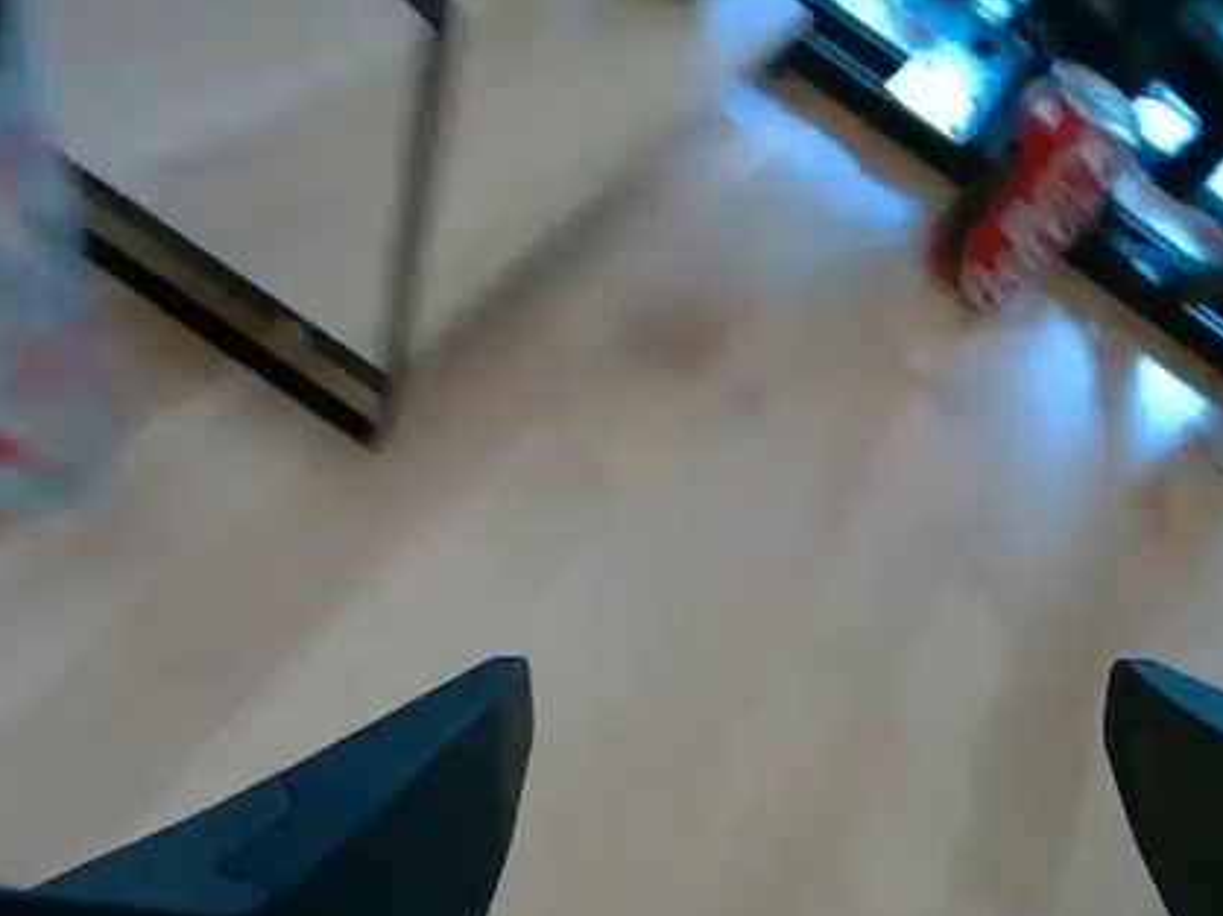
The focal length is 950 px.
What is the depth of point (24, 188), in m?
0.21
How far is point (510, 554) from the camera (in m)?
0.35
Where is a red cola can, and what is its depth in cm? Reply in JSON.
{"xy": [1022, 215], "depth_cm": 49.9}
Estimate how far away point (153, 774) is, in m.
0.27
